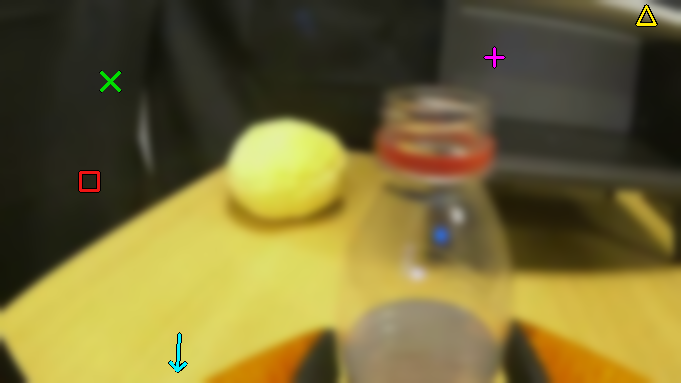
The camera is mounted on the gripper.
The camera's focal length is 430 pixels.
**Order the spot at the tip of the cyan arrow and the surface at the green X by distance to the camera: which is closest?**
spot at the tip of the cyan arrow

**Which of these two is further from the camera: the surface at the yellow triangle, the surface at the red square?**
surface at the red square

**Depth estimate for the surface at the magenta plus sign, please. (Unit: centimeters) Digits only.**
59.4

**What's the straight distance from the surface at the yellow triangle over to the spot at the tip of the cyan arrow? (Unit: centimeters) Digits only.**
56.0

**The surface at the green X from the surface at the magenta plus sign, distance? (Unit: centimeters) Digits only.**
93.2

